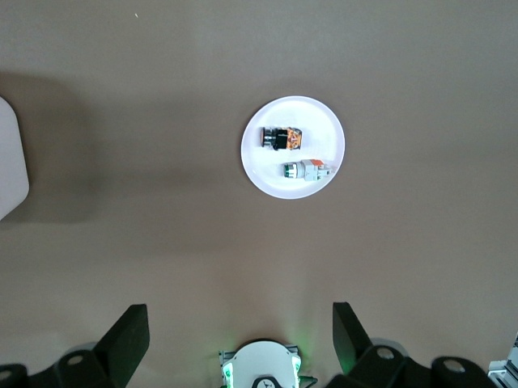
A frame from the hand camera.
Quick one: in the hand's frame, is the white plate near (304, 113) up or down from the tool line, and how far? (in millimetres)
up by 156

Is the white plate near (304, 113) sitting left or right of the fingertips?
right

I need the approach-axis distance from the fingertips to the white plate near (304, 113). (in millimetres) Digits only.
394

